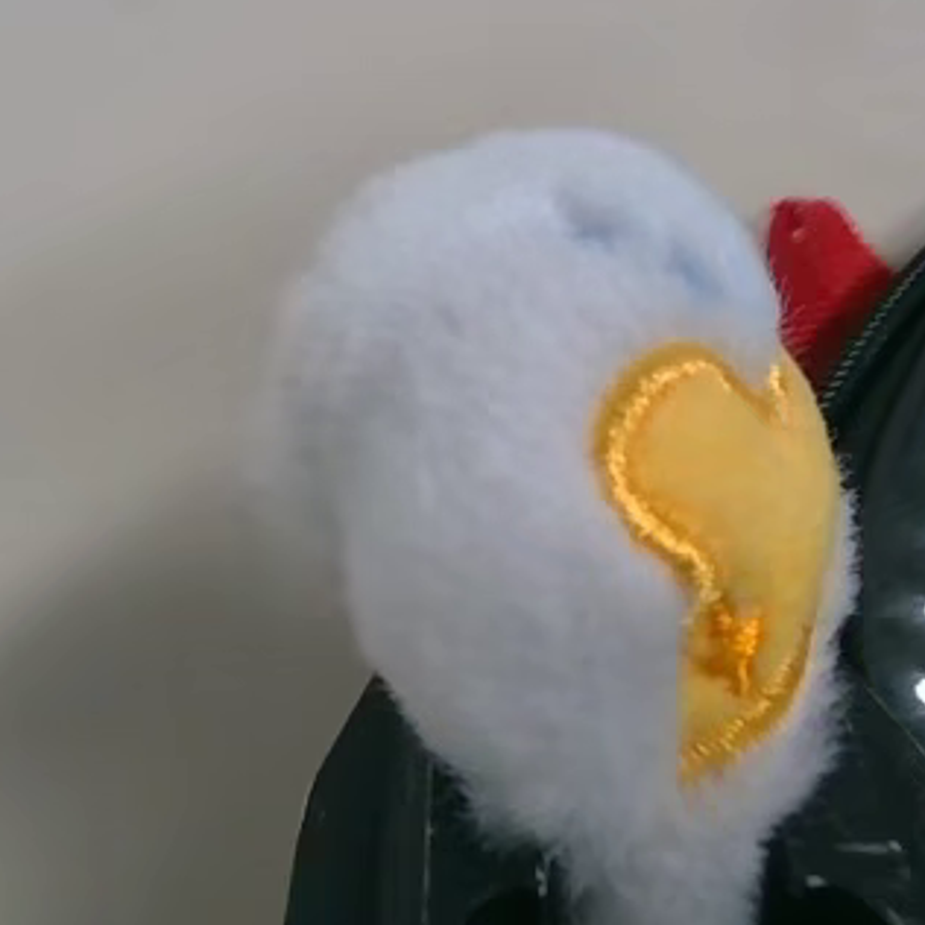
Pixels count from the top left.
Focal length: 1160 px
The white plush charm measures 30 mm across.
The object referred to as the white plush charm is roughly 49 mm long.
By my estimate, the white plush charm is 58 mm from the camera.
